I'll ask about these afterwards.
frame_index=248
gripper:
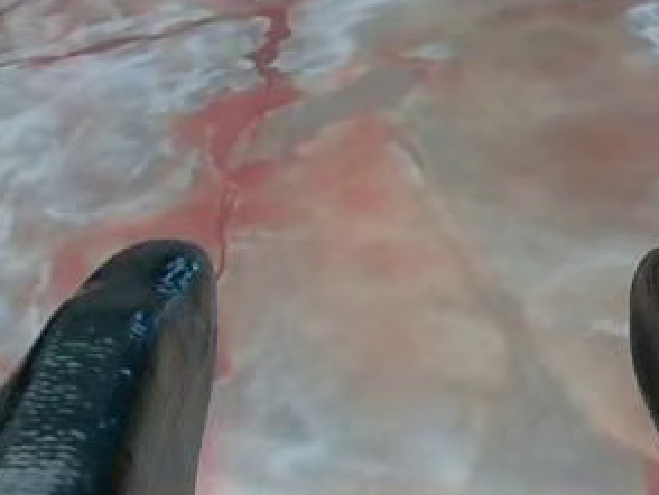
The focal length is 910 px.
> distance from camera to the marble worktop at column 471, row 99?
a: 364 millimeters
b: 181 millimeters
a: 364 millimeters
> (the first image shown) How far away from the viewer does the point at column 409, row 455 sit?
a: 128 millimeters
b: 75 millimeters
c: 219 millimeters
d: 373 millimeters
c: 219 millimeters
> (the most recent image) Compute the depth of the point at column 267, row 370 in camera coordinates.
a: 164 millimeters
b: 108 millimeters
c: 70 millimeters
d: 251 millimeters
d: 251 millimeters
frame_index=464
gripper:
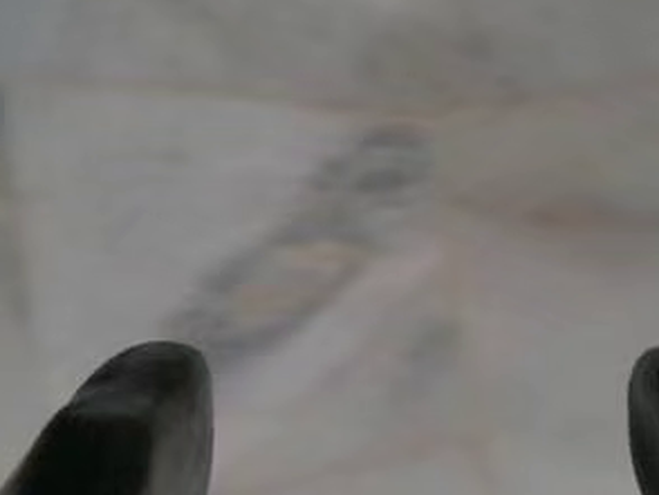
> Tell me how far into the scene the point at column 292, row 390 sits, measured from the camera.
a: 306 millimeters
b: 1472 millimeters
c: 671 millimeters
c: 671 millimeters
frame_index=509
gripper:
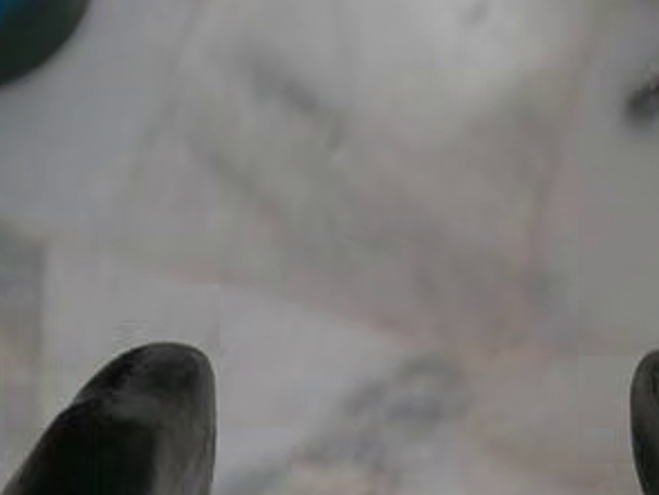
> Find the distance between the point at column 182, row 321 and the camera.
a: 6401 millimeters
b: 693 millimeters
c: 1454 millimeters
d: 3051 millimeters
b: 693 millimeters
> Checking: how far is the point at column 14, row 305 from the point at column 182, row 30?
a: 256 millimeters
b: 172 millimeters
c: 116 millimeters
a: 256 millimeters
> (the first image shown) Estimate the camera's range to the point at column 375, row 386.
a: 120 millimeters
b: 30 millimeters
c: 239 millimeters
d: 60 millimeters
c: 239 millimeters
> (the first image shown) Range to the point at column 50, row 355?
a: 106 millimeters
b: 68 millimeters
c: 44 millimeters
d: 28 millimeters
b: 68 millimeters
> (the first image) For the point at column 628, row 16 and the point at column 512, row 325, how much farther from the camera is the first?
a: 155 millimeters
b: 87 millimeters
a: 155 millimeters
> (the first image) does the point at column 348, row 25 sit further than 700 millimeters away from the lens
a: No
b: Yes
a: No
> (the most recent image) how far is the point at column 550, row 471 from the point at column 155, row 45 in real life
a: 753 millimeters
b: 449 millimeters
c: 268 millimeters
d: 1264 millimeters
b: 449 millimeters
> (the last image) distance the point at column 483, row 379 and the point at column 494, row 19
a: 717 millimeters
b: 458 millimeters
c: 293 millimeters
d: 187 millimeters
c: 293 millimeters
